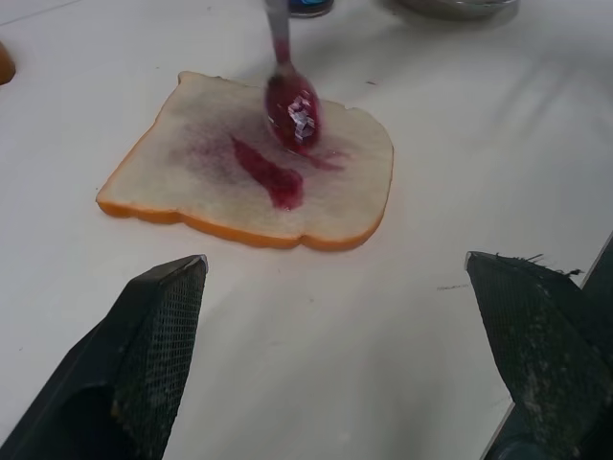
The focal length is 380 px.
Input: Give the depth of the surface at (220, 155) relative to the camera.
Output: 18.8 centimeters
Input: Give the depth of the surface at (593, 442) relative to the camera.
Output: 6.0 centimeters
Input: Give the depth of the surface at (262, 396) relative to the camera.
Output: 13.4 centimeters
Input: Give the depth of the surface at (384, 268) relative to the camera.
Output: 16.6 centimeters
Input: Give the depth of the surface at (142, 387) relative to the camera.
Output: 6.4 centimeters
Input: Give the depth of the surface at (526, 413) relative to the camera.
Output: 7.5 centimeters
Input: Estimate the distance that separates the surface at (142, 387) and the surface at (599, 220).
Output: 21.7 centimeters
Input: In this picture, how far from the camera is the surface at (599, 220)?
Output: 18.8 centimeters
